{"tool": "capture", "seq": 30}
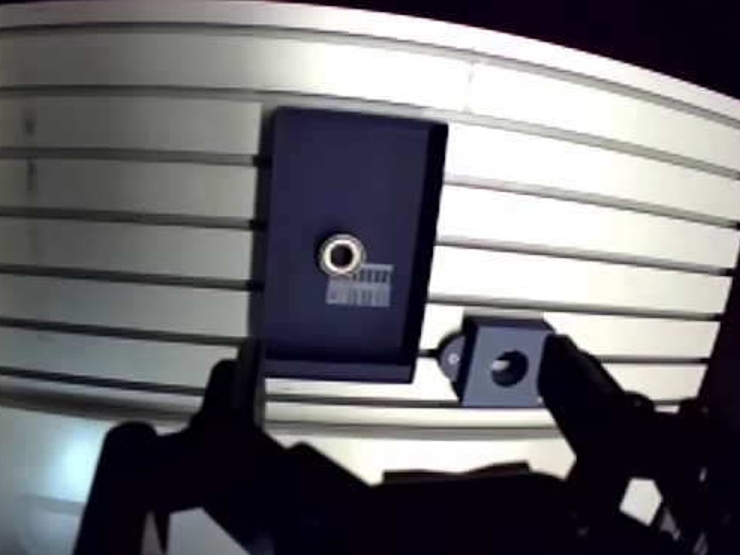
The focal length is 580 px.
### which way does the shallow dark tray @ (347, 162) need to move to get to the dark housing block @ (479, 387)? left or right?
right

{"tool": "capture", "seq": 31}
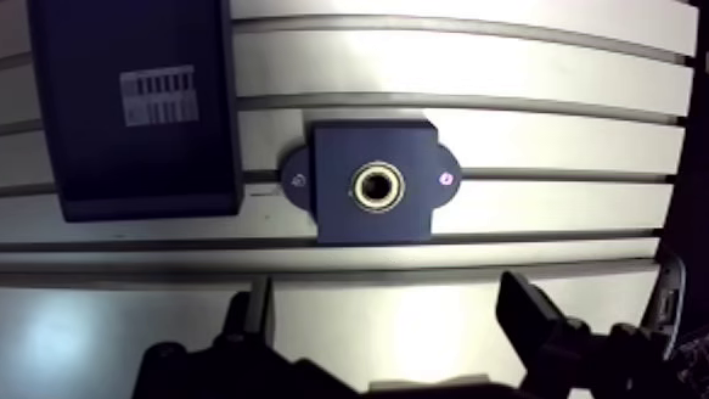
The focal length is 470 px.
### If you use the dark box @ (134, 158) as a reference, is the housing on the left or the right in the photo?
right

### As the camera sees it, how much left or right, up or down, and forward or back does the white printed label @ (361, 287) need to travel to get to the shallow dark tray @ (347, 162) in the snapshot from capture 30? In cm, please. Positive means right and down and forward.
[-1.4, -9.3, -3.1]

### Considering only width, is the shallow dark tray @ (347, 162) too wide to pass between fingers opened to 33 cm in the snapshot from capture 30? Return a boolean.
False

